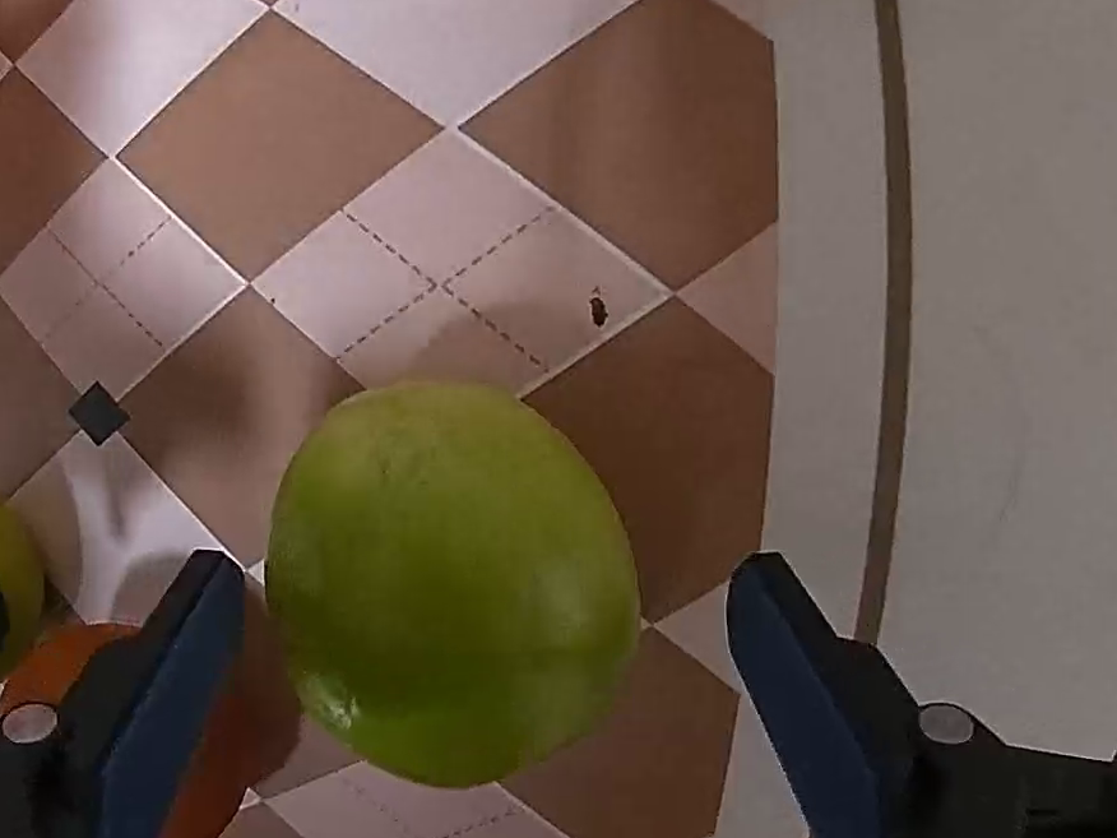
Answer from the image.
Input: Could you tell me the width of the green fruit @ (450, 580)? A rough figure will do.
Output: A gripper closing on the green fruit @ (450, 580) needs an opening of about 2 inches.
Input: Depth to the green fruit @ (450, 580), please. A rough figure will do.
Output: Relative to the camera, the green fruit @ (450, 580) sits at a depth of 4 inches.
